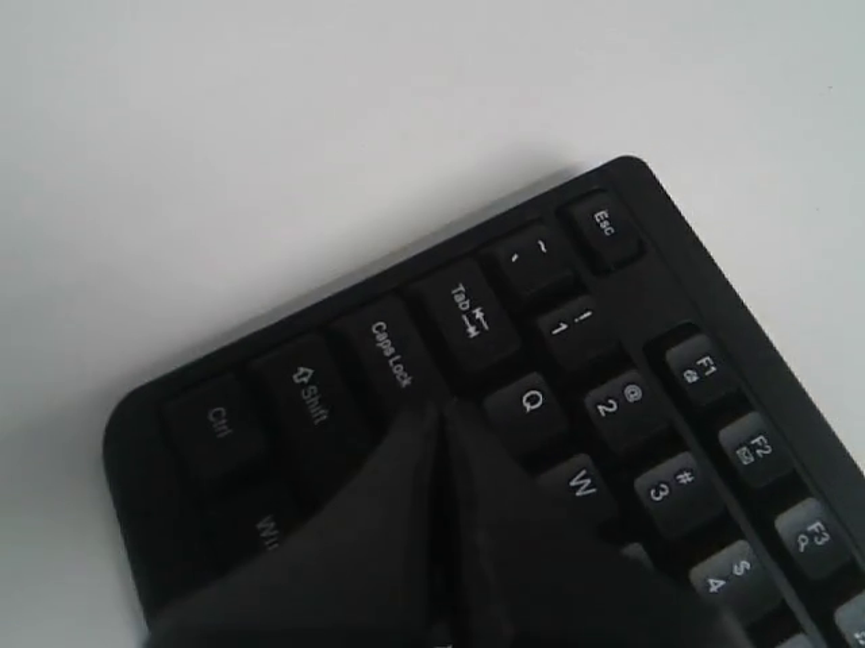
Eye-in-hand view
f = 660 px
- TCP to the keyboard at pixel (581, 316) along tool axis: 34 mm
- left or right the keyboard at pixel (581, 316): right
